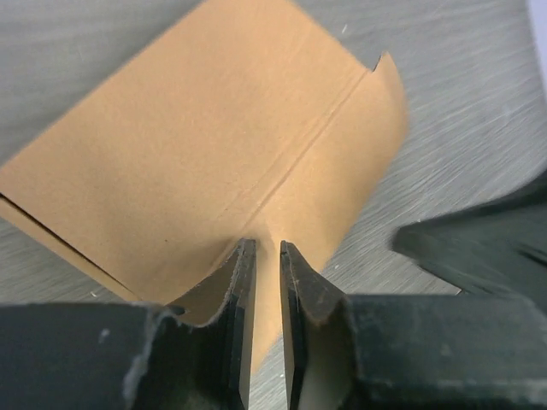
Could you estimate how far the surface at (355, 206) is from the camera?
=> 20.2 cm.
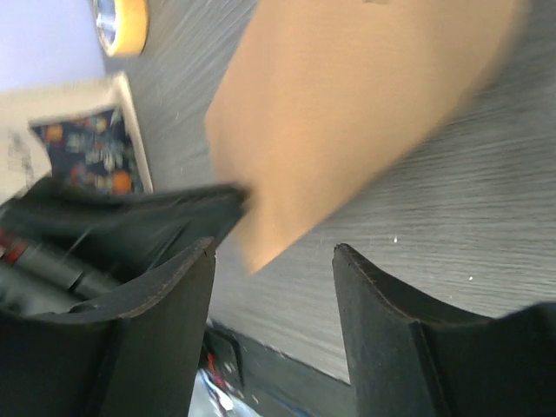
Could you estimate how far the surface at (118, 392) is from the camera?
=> 6.6 cm.
